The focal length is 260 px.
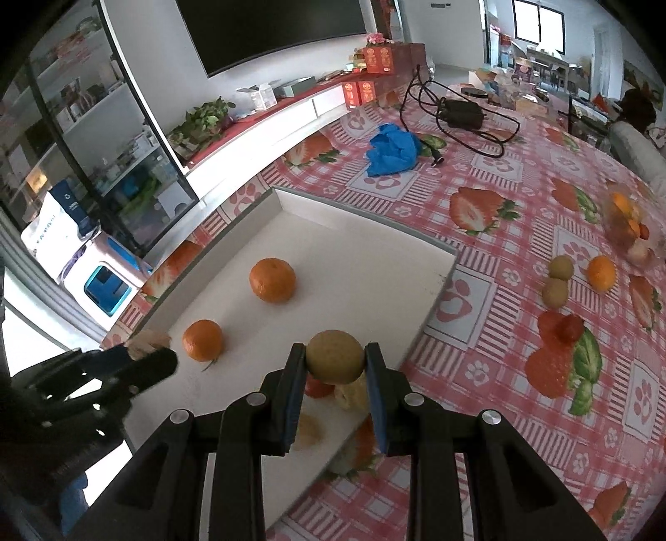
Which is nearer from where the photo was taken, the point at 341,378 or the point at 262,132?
the point at 341,378

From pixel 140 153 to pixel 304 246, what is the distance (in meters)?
1.40

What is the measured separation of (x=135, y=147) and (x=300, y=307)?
1.45 meters

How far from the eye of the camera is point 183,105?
1108 millimetres

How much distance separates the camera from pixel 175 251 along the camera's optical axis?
0.24 m

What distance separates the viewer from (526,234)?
209mm

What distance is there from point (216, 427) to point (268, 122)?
180.7 centimetres

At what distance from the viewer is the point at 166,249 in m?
1.27

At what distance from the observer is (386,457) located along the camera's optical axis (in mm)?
138

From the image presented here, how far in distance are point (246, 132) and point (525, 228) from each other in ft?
5.36

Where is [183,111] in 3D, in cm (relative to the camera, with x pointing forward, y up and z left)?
(113.4, 109.5, 96.4)

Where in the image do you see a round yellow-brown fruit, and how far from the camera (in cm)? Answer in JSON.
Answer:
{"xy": [334, 357], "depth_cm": 10.9}

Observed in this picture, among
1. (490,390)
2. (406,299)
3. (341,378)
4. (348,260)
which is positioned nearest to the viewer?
(341,378)

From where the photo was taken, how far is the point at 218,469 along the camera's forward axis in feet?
0.15

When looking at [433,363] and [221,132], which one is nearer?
[433,363]

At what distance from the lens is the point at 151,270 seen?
1.14 m

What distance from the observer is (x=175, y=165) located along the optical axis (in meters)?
1.12

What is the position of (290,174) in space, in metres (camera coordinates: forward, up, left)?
(0.320, 0.148, 0.061)
